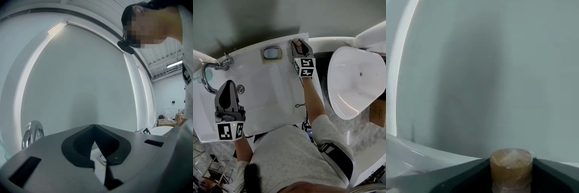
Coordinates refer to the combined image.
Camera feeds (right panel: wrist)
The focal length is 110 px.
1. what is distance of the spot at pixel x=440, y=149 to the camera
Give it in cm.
38.9 centimetres.
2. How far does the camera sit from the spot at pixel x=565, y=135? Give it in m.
0.210 metres.
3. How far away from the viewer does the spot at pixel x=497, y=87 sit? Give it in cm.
30.3 centimetres.
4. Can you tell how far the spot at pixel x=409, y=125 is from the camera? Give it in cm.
48.9 centimetres.
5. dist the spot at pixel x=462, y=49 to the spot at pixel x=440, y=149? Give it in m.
0.347 metres.
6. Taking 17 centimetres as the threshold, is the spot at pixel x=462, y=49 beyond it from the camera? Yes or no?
Yes.
